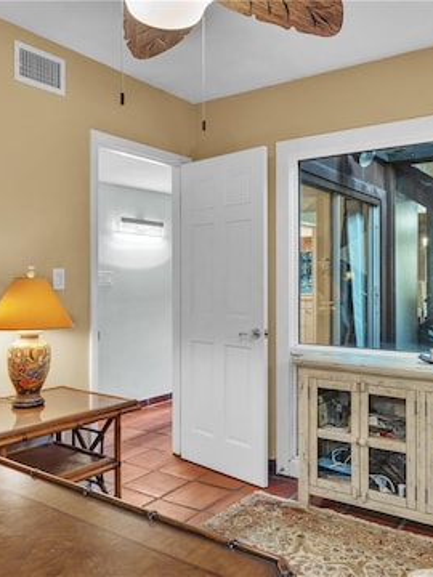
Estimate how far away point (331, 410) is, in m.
2.922
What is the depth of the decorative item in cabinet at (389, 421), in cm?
274.2
